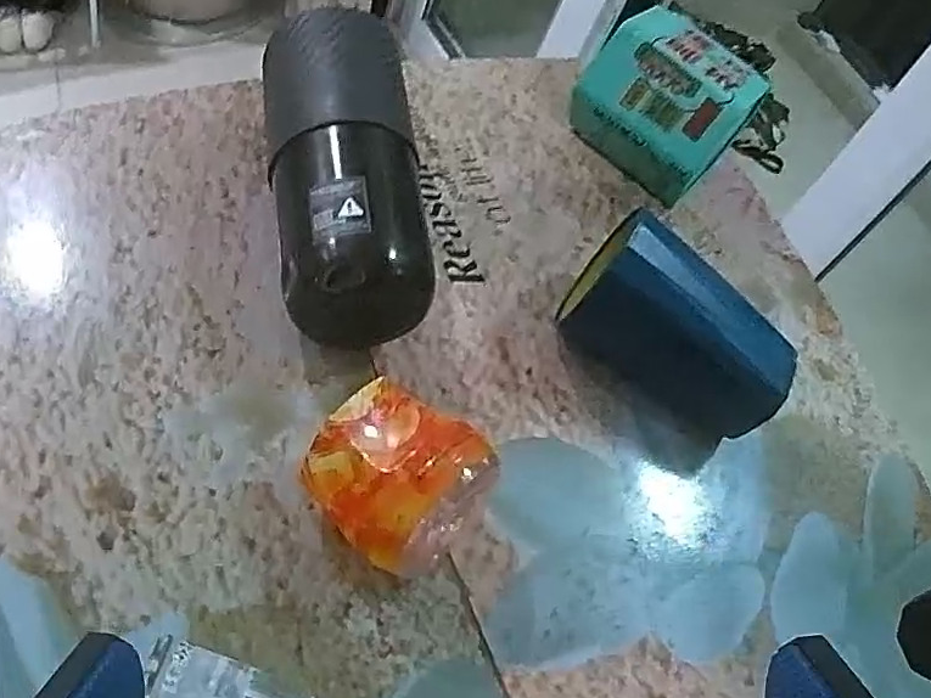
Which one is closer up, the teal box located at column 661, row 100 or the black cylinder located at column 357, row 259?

the black cylinder

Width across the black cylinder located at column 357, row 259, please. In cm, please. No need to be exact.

7cm

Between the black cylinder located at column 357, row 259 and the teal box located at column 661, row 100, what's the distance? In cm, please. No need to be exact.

23cm

